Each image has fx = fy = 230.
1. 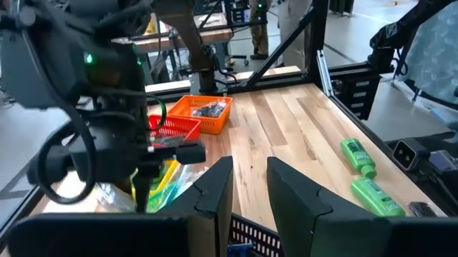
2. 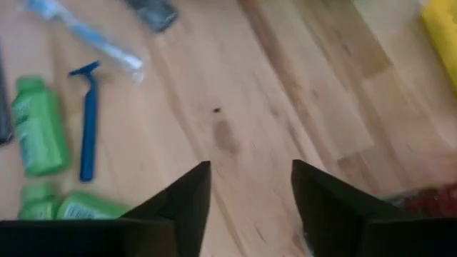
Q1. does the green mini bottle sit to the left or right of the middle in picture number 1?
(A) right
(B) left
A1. (A) right

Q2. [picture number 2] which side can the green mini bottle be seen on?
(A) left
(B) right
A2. (A) left

